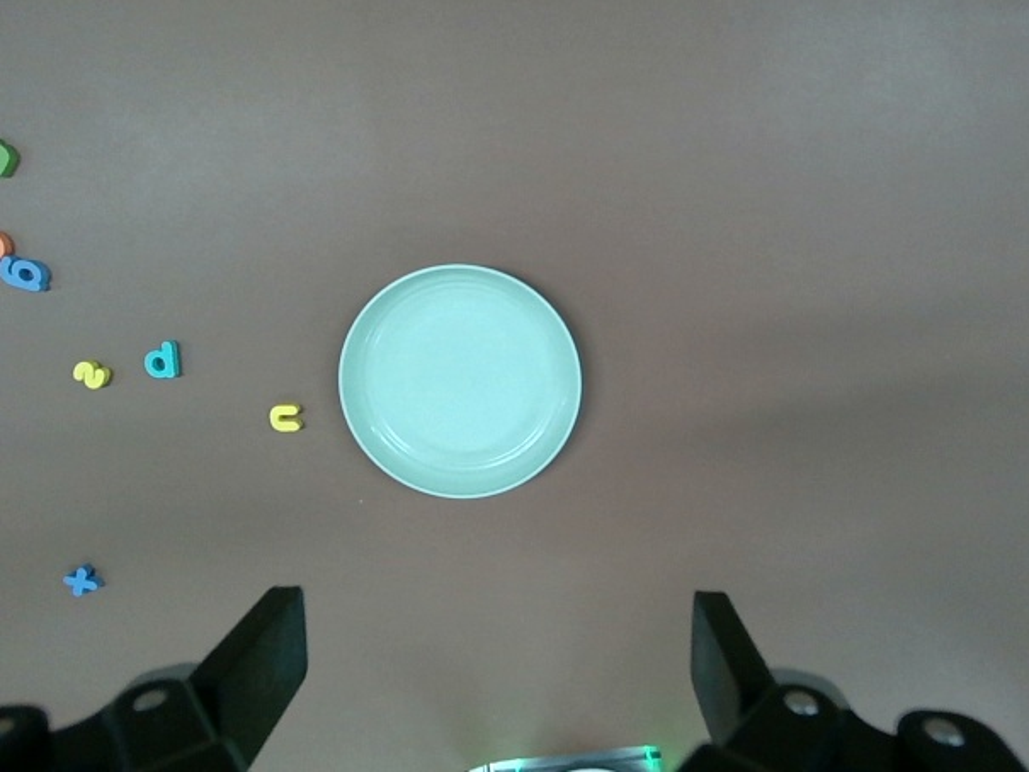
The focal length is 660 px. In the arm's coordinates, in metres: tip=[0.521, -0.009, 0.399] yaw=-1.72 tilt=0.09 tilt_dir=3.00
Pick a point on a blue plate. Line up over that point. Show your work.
Blue plate: at (460, 359)
Going straight down, the gripper lands at: (530, 339)
Gap right in the picture ≈ -0.059 m
Gap up in the picture ≈ -0.017 m
Picture right, in the arm's axes = (cos(yaw), sin(yaw)) = (cos(-1.72), sin(-1.72)) = (-0.149, -0.989)
Picture up, in the arm's axes = (-sin(yaw), cos(yaw)) = (0.989, -0.149)
Move = gap right × picture right + gap up × picture up = -0.059 × (-0.149, -0.989) + (-0.017) × (0.989, -0.149) = (-0.008, 0.061) m
New position = tip + move = (0.521, -0.009) + (-0.008, 0.061) = (0.513, 0.052) m
Distance to move = √((-0.008)² + 0.061²) = 0.062 m
Lined up before the move (within 0.02 m)? 0.062 ≥ 0.02, so no
